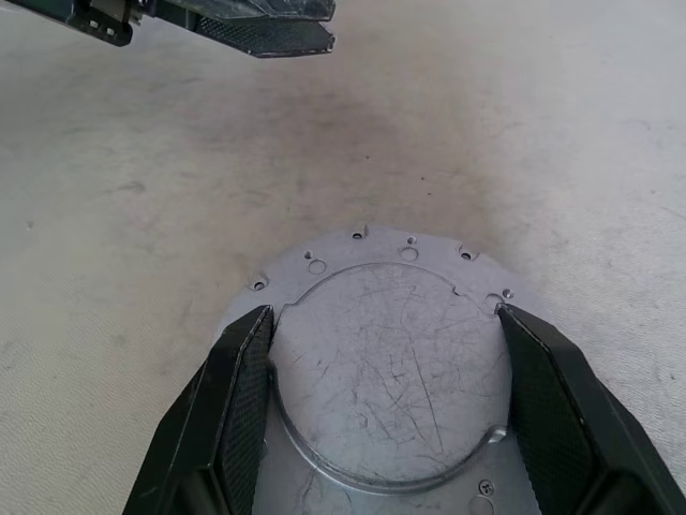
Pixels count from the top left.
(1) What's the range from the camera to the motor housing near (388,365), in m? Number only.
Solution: 0.094
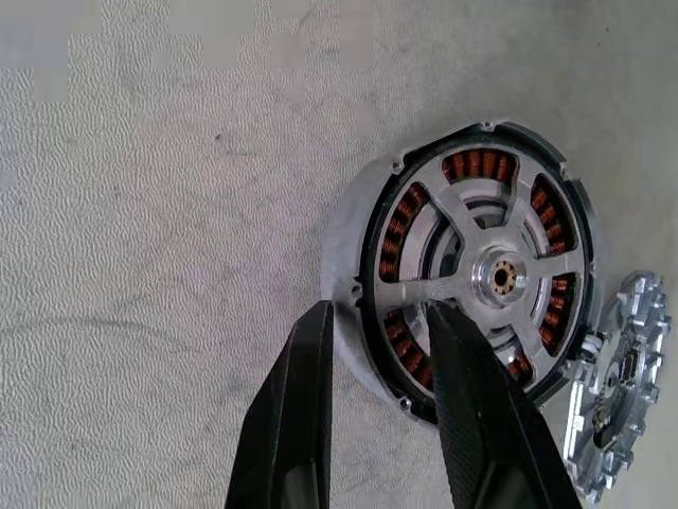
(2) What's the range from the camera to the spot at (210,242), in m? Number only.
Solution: 0.121
